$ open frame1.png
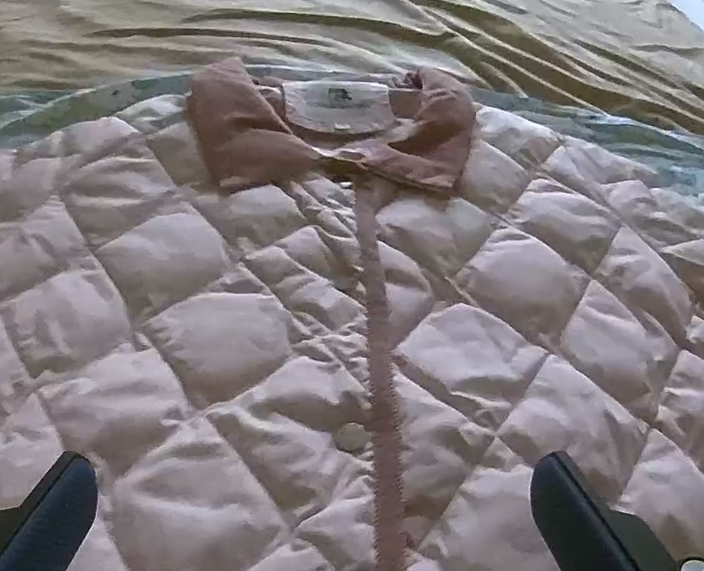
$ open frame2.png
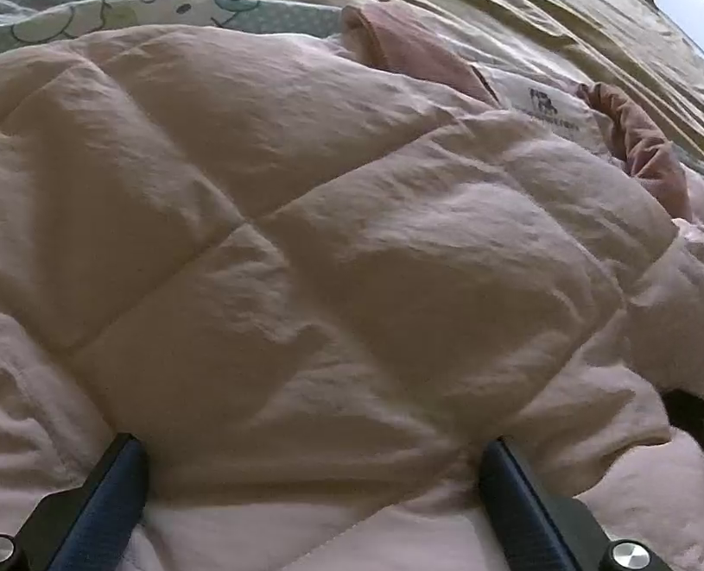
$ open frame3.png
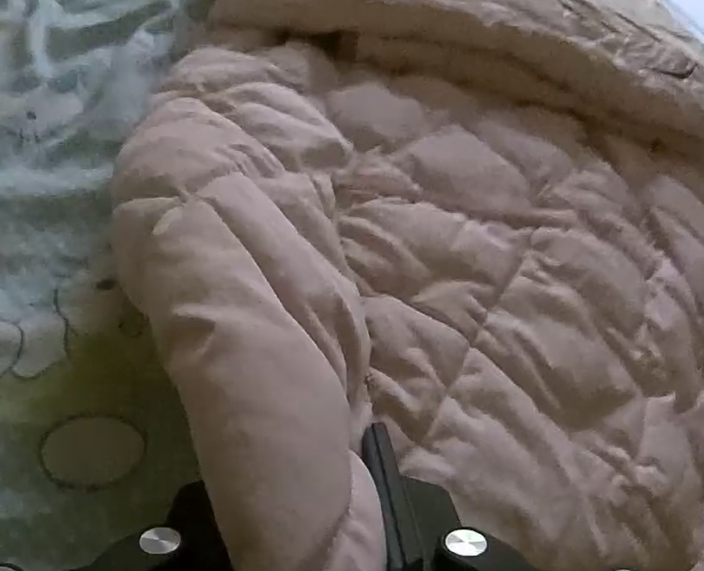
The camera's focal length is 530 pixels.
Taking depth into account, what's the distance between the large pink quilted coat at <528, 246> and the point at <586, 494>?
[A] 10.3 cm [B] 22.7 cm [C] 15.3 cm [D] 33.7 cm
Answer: [A]
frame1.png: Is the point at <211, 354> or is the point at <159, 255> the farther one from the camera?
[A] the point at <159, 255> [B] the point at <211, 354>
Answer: [A]
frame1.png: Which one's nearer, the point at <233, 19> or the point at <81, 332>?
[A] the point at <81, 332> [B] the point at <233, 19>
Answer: [A]
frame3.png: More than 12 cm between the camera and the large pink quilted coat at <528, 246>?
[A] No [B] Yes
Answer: [B]
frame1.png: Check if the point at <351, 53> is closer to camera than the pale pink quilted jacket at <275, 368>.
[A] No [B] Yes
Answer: [A]
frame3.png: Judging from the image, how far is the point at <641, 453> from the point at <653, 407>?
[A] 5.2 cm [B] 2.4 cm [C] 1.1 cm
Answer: [B]
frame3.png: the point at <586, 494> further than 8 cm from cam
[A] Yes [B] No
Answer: [A]
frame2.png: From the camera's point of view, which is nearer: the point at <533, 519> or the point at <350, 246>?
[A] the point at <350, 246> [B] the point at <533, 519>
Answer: [B]
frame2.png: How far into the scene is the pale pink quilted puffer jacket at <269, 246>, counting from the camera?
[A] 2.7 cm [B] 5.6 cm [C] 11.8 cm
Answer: [C]
